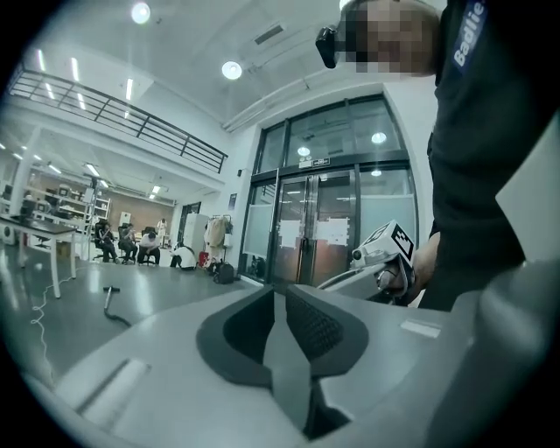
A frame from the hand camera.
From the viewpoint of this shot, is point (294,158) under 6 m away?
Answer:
yes
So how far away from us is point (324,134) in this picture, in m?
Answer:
2.85 m
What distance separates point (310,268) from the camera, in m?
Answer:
2.44 m
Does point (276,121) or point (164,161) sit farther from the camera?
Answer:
point (276,121)
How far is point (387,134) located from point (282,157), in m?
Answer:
2.54 m
